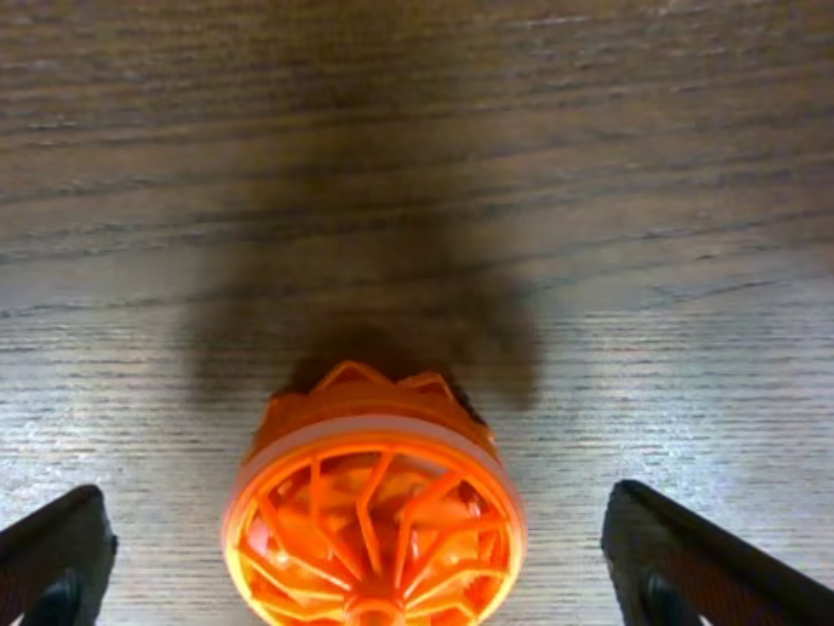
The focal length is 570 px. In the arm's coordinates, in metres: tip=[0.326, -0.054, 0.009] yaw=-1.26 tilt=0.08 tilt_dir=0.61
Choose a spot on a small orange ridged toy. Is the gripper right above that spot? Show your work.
Small orange ridged toy: at (374, 524)
Spot straight below the gripper: (358, 514)
Error right in the image: about 0.003 m
Error up in the image: about 0.003 m
Image right, in the arm's axes = (cos(yaw), sin(yaw)) = (cos(-1.26), sin(-1.26)) = (0.306, -0.952)
Image up, in the arm's axes = (-sin(yaw), cos(yaw)) = (0.952, 0.306)
Move = error right * image right + error up * image up = 0.003 * (0.306, -0.952) + 0.003 * (0.952, 0.306) = (0.004, -0.002) m
New position = tip + move = (0.326, -0.054) + (0.004, -0.002) = (0.330, -0.056) m
Length of the move = sqrt(0.004^2 + (-0.002)^2) = 0.004 m
Lined up (within 0.02 m)? 0.004 < 0.02, so yes
